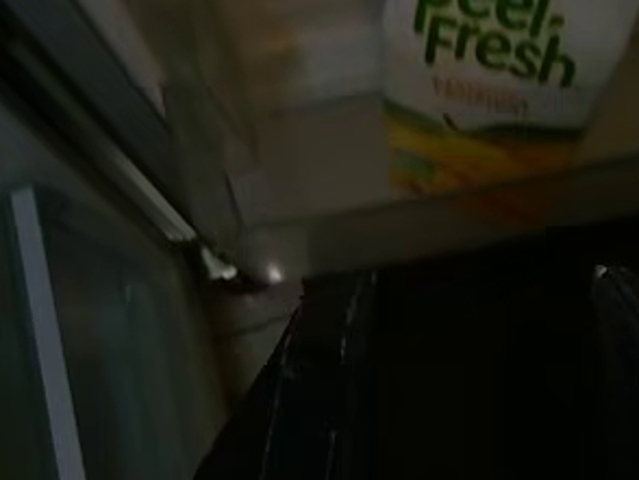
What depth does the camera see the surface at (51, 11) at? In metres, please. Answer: 0.304 metres
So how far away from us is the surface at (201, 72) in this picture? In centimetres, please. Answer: 36.2 centimetres
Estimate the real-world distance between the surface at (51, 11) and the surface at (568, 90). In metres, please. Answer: 0.174 metres
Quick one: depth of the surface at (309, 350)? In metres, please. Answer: 0.088 metres
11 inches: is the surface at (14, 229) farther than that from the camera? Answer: Yes
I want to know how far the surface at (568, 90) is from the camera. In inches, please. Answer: 10.5 inches
